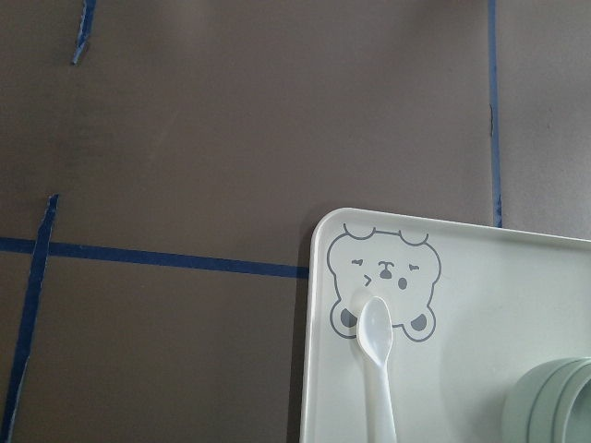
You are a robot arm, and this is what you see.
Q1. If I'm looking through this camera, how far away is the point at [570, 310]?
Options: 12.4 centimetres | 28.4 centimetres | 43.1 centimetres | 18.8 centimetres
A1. 43.1 centimetres

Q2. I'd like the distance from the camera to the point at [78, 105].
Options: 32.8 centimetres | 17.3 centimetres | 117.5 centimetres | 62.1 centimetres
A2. 32.8 centimetres

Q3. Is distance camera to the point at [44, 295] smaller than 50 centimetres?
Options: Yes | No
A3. Yes

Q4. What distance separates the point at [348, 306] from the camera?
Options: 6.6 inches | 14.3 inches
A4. 14.3 inches

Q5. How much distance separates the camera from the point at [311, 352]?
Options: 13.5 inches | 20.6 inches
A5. 13.5 inches

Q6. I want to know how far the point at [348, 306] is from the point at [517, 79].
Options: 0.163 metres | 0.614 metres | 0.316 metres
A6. 0.316 metres

